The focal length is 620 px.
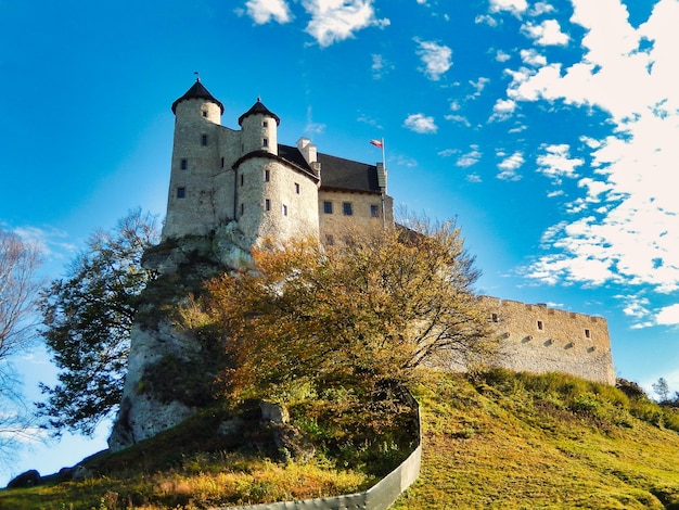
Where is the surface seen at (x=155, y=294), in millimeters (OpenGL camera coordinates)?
(-11941, -2571, -40125)

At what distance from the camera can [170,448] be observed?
2516 cm

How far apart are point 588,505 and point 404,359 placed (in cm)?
785

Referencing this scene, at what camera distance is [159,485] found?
17.7m

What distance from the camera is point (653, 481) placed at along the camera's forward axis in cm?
2141

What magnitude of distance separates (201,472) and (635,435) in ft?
78.2

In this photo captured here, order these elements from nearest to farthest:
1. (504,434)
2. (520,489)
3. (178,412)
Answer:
(520,489) → (504,434) → (178,412)

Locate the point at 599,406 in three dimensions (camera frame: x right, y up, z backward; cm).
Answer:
(1474, -859, -3506)

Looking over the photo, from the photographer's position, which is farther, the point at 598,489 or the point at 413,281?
the point at 413,281

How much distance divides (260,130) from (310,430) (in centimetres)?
2962

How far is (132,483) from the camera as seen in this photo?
63.4ft

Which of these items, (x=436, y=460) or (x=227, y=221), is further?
(x=227, y=221)

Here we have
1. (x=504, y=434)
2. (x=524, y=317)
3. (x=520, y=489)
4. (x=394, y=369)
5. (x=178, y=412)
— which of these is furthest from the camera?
(x=524, y=317)

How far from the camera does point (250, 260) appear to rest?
1618 inches

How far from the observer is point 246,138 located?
46562 mm

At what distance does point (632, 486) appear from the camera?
20.6 meters

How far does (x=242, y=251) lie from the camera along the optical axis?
41719 mm

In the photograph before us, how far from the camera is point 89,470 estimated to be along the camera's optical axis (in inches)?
979

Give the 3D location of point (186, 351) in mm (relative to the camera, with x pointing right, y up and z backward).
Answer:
(-9161, -5730, -36875)

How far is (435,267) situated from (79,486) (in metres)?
15.5

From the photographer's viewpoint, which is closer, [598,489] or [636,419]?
[598,489]

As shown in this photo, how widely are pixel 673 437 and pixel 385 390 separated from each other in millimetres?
20035

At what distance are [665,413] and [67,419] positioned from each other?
122 feet
